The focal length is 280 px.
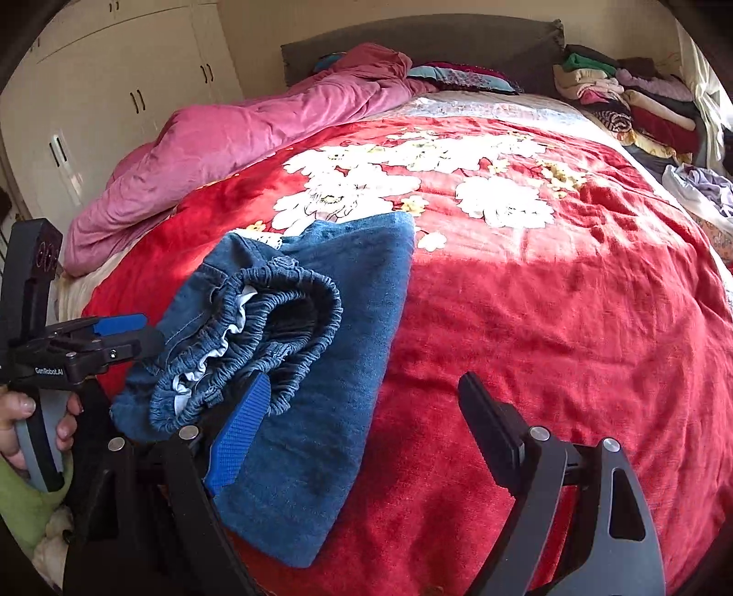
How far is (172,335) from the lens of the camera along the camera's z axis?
16.2 cm

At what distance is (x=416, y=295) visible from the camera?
0.183 m

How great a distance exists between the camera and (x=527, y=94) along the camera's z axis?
105.5cm

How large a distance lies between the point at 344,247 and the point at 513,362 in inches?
5.23

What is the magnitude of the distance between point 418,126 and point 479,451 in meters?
0.603

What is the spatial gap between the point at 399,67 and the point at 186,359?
62.72 inches

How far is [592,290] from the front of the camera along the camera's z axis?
0.507ft

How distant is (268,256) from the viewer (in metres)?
0.193

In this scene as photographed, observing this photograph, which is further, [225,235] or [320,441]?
[225,235]

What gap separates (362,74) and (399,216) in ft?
4.353

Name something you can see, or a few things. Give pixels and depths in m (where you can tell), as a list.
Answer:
- grey headboard (412, 51)
- gathered elastic waistband (257, 339): 0.133 m

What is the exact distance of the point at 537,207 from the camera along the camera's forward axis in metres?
0.243

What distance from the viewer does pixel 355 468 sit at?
11.7 centimetres

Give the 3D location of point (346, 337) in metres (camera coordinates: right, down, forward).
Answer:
(-0.010, 0.020, 0.153)

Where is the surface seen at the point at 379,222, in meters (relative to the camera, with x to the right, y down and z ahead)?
(0.011, -0.058, 0.200)

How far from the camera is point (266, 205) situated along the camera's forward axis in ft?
1.082

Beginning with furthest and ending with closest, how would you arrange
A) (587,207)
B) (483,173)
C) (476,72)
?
(476,72)
(483,173)
(587,207)

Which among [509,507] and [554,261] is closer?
[509,507]
